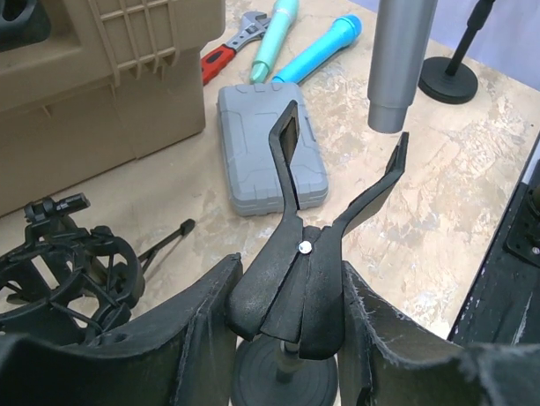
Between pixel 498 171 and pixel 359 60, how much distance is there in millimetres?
303

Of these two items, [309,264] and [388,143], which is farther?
[388,143]

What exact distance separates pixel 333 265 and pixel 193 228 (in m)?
0.363

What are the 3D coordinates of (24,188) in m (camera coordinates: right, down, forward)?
(-0.273, -0.016, 0.450)

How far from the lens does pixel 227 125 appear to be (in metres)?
0.505

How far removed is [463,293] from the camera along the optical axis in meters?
0.430

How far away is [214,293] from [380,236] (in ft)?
1.303

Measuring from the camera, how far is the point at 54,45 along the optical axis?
0.290m

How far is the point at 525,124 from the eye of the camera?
23.20 inches

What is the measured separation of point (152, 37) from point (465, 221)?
426mm

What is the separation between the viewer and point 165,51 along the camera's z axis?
340 millimetres

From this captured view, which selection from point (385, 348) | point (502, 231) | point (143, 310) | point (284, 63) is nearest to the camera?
point (385, 348)

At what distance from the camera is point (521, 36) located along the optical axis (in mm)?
623

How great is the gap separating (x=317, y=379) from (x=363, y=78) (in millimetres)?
483

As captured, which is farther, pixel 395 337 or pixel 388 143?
pixel 388 143

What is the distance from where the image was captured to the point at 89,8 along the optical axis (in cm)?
27.7

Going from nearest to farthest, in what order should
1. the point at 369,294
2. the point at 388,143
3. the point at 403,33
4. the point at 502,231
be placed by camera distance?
the point at 369,294 < the point at 403,33 < the point at 502,231 < the point at 388,143

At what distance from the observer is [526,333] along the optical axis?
39.7 centimetres

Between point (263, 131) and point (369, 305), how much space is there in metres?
0.423

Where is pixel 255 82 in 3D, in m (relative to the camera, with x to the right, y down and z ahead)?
(-0.020, -0.187, 0.596)

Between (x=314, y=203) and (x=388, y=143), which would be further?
(x=388, y=143)

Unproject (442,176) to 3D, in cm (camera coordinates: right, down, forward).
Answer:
(25.0, -3.9, 52.5)

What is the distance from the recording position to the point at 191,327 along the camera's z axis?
8.4 cm
